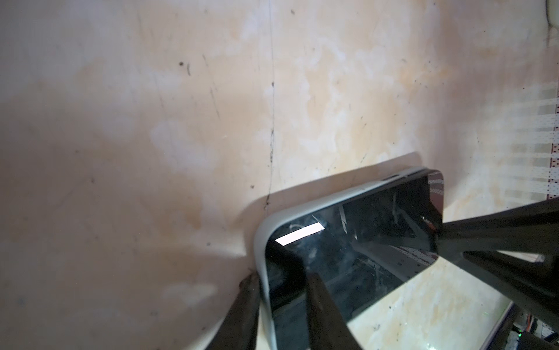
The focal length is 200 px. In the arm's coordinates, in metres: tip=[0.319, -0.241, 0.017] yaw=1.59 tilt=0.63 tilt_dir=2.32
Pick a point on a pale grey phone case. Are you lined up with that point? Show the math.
Pale grey phone case: at (260, 242)
Going straight down, the gripper lands at: (282, 287)
Offset right in the picture ~ -0.012 m
Offset up in the picture ~ 0.022 m
Picture right, in the arm's axes = (cos(yaw), sin(yaw)) = (cos(1.59), sin(1.59)) = (-0.019, 1.000)
Picture up, in the arm's axes = (-sin(yaw), cos(yaw)) = (-1.000, -0.019)
Move = offset right * picture right + offset up * picture up = -0.012 * (-0.019, 1.000) + 0.022 * (-1.000, -0.019) = (-0.022, -0.012) m
Goal = tip + move = (0.319, -0.241) + (-0.022, -0.012) = (0.297, -0.253) m
Distance to move = sqrt((-0.022)**2 + (-0.012)**2) = 0.025 m
Lined up (within 0.02 m)? 0.025 >= 0.02, so no
